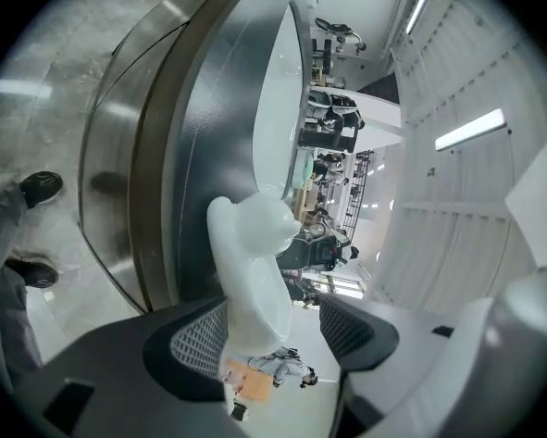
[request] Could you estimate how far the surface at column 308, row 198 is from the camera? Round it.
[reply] 11 feet
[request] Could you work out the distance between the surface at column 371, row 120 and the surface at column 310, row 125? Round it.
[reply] 4 feet
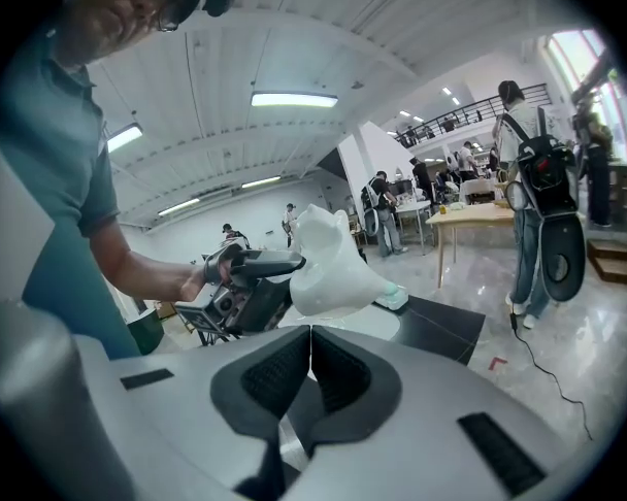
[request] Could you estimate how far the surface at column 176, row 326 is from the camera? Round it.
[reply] 8 feet
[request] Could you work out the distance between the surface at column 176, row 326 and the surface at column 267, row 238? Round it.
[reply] 12 feet
